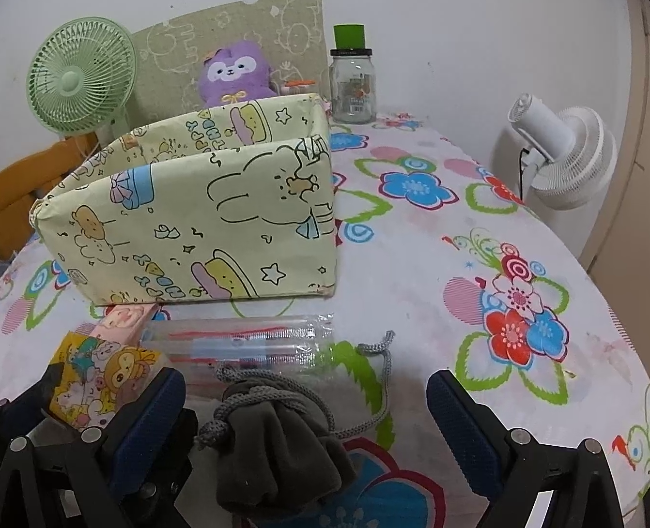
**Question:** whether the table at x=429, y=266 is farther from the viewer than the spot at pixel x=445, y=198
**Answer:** Nope

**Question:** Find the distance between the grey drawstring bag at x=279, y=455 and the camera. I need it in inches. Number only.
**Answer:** 2.8

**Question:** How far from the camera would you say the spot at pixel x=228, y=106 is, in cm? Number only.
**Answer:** 23.0

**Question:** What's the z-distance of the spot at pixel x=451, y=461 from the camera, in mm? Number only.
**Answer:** 103

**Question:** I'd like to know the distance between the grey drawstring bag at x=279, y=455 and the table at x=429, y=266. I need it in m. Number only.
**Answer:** 0.161

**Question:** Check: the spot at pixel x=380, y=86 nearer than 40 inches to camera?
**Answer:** Yep

